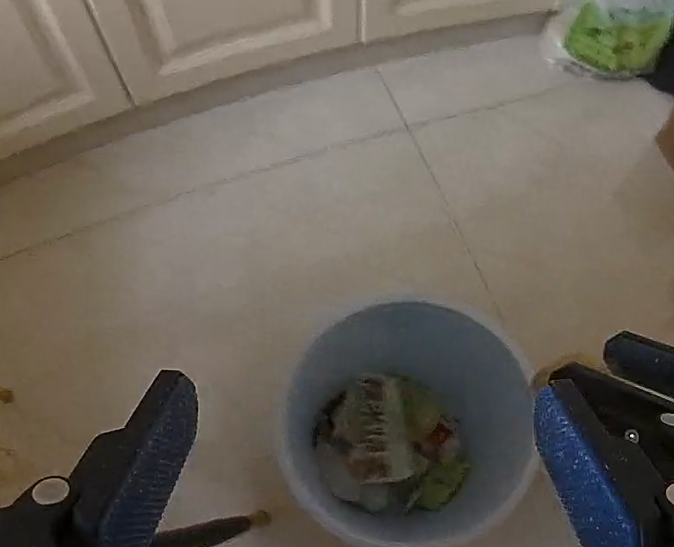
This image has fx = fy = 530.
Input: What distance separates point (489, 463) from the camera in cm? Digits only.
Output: 55.9
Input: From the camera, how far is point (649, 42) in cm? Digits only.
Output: 82.3
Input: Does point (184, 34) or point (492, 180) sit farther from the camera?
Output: point (492, 180)
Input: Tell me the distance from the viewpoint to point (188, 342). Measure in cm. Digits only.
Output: 75.1
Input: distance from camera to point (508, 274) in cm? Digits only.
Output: 78.5
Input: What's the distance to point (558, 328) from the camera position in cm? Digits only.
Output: 75.0
